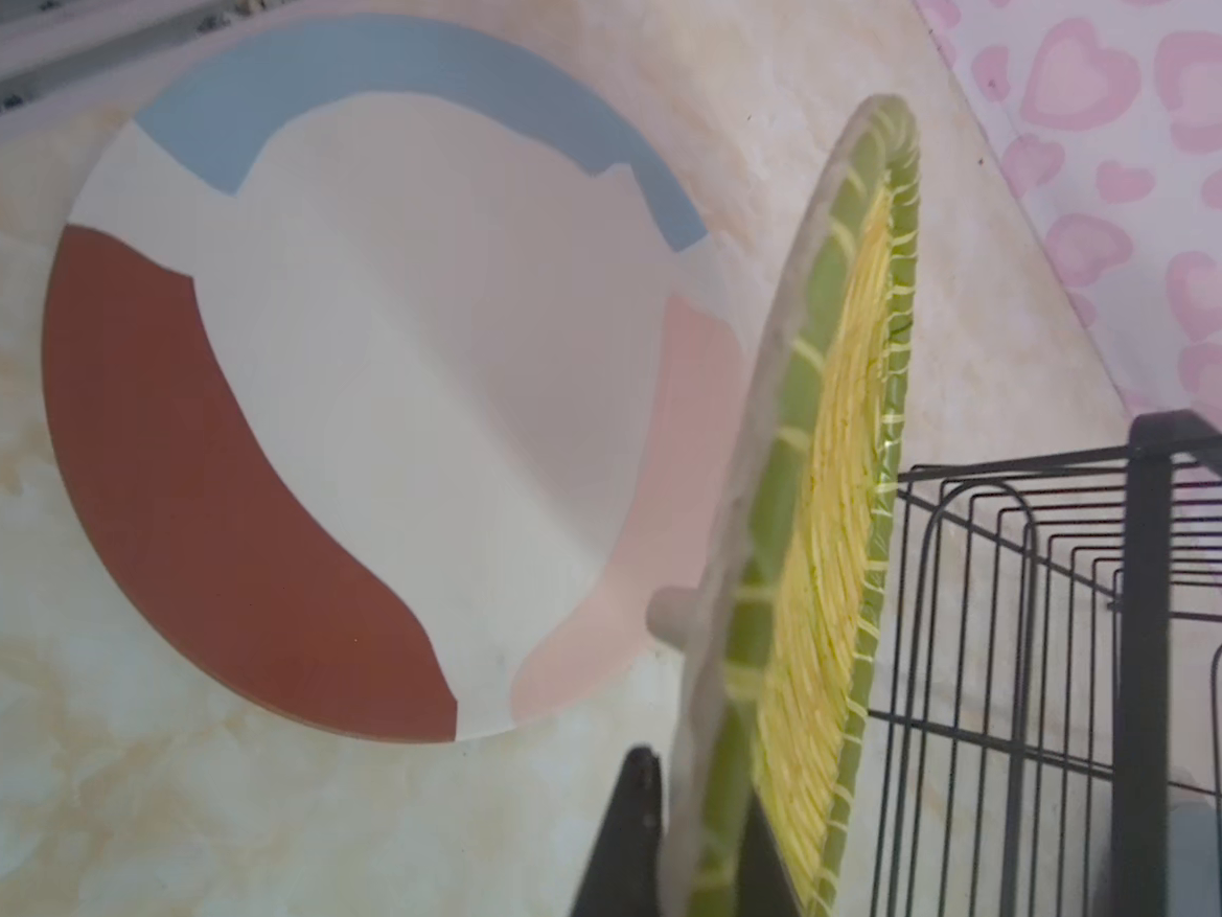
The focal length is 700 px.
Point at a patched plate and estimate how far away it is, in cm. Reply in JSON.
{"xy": [374, 369], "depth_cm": 25.1}
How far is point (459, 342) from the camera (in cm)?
27.0
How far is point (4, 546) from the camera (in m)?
0.191
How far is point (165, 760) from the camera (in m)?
0.203
